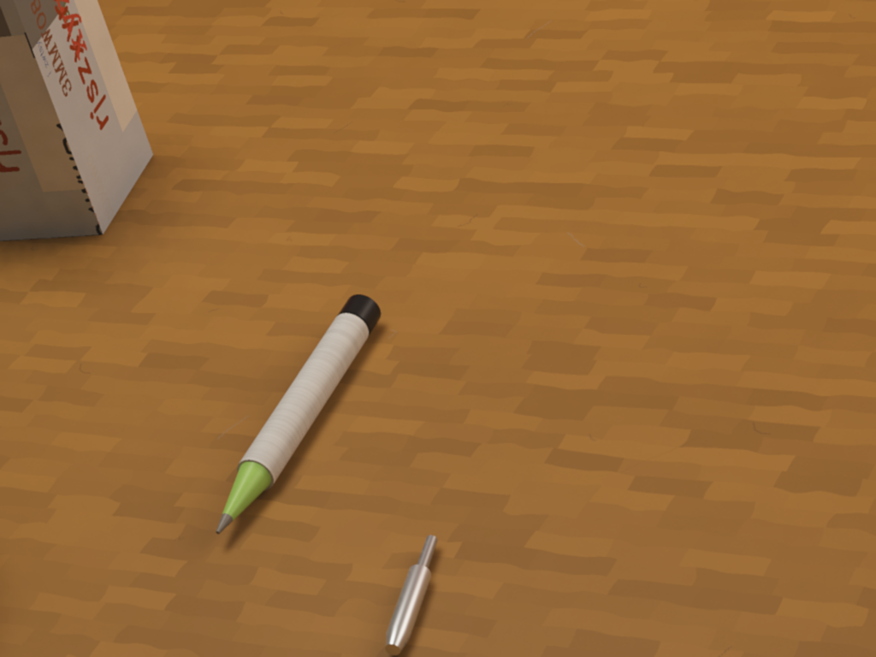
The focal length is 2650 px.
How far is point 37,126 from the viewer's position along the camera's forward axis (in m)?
1.117

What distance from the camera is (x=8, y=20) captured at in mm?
1087

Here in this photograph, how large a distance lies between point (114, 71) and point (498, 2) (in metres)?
0.188

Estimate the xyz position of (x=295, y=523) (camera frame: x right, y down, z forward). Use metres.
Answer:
(-0.051, 0.070, 0.941)

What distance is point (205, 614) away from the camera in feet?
2.991

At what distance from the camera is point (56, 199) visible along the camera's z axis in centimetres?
113.9

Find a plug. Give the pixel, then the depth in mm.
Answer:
(410,600), 879 mm

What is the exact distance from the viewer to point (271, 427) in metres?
0.968

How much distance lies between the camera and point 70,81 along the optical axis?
112.3 centimetres

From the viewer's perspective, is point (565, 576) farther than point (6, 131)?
No

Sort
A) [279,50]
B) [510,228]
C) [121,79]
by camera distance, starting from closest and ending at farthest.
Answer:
[510,228], [121,79], [279,50]

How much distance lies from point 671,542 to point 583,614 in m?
0.042

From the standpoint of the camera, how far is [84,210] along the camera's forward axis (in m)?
1.138

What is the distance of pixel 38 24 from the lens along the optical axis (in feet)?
3.607

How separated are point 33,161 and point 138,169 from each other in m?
0.062

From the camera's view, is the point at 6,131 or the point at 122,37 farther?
the point at 122,37

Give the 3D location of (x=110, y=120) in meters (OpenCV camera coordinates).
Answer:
(-0.143, -0.091, 1.155)
